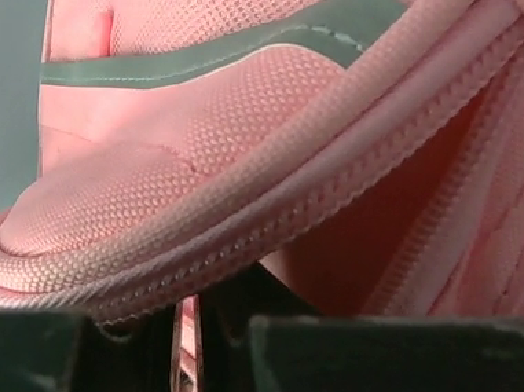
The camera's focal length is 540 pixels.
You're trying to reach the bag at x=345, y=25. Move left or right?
right
